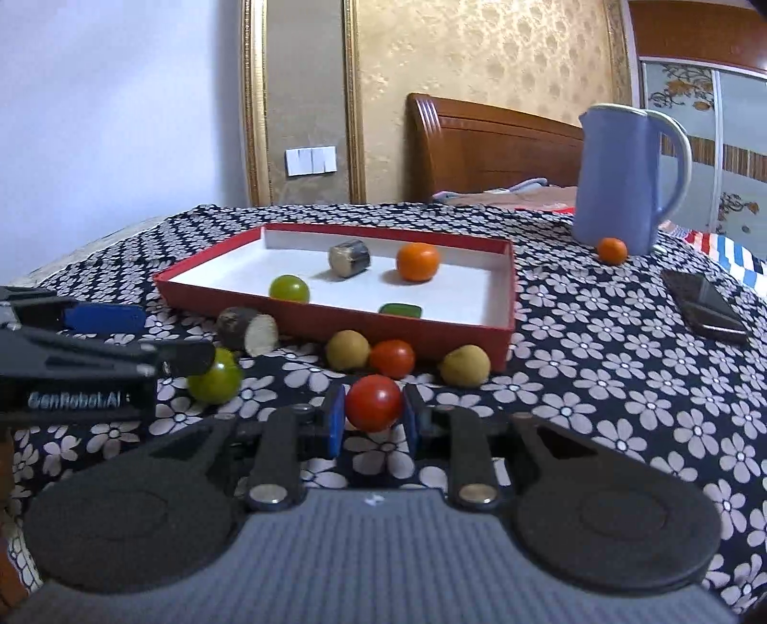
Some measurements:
### If the small orange at pixel (416, 258) had been mistakenly moved to exactly where the round green fruit at pixel (216, 386) is, which way would it need to go back in the image, right or left?
Right

### If a visual-servo error is the small orange at pixel (416, 258)'s pixel position minus the round green fruit at pixel (216, 386)'s, does the x part of that error point left or right?
Right

